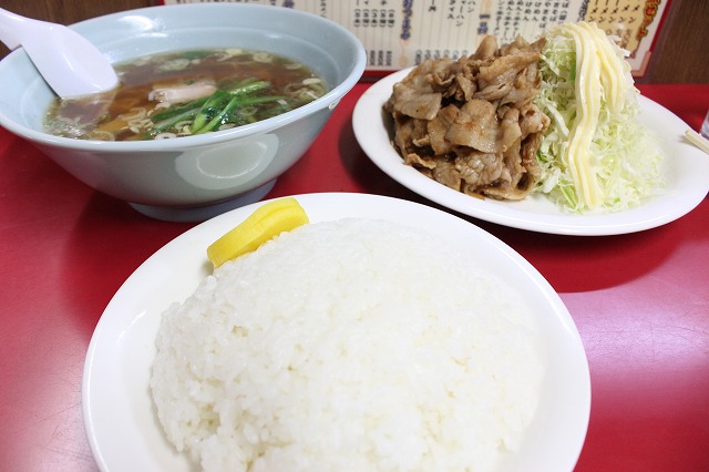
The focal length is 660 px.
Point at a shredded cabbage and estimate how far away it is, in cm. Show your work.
Position in the image: (608, 143)
Opposite edges: (548, 32), (626, 207)
Apparent size = sqrt((626 - 548)^2 + (207 - 32)^2) = 192 px
Actual size: about 12.1 cm
Depth = focal length * actual size / apparent size = 660 * 12.1 / 192 = 41.6 cm
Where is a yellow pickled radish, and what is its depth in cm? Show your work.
Position in the image: (257, 229)
Opposite edges: (208, 257), (300, 206)
Apparent size = sqrt((300 - 208)^2 + (257 - 206)^2) = 105 px
Actual size: about 5.0 cm
Depth = focal length * actual size / apparent size = 660 * 5.0 / 105 = 31.4 cm
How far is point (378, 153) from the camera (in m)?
0.398
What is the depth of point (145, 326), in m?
0.285
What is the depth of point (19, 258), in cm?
35.2
